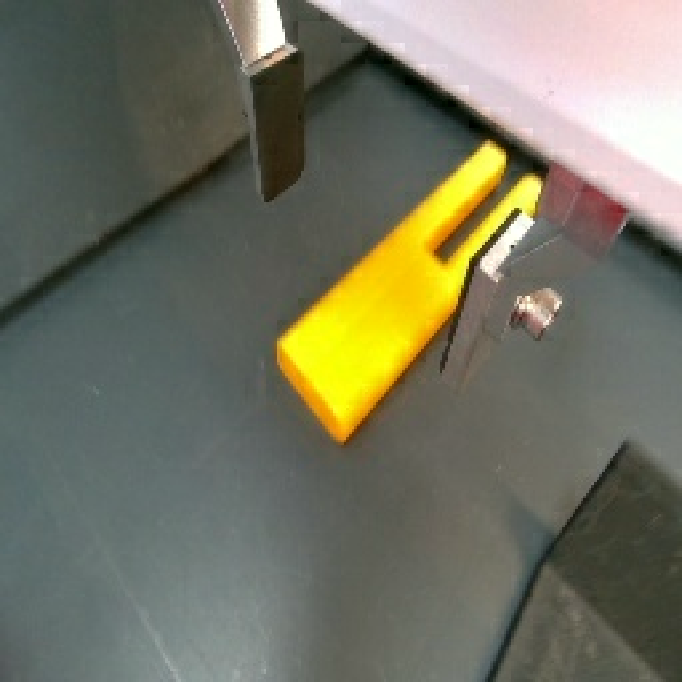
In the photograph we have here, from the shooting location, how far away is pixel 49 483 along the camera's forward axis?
0.500ft

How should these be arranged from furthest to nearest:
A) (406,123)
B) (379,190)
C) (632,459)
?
1. (406,123)
2. (379,190)
3. (632,459)

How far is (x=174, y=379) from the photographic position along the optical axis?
0.569 feet

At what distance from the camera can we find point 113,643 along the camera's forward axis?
132 mm

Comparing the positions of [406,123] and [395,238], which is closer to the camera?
[395,238]

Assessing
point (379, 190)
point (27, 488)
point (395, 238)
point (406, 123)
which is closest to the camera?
point (27, 488)

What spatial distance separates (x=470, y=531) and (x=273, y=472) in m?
0.075

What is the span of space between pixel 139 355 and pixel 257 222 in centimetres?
7.6

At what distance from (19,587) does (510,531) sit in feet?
0.558

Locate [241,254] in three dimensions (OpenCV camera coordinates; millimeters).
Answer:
(-45, -33, 205)

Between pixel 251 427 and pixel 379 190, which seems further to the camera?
pixel 379 190

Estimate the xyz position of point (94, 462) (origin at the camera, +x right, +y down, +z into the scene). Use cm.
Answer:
(-9.0, 3.4, 15.7)

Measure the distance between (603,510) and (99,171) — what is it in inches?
8.94

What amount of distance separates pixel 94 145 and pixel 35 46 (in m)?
0.034

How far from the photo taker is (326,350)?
0.165 meters

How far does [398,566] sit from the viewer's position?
0.479 feet

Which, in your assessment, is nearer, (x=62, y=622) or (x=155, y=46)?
(x=62, y=622)

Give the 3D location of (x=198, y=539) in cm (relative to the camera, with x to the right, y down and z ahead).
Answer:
(-4.8, 5.2, 14.7)

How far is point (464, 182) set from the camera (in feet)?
0.697

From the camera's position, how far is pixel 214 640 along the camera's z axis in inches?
5.25

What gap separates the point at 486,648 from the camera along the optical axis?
0.446ft

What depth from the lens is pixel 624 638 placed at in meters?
0.132

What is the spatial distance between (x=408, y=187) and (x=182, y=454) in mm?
157
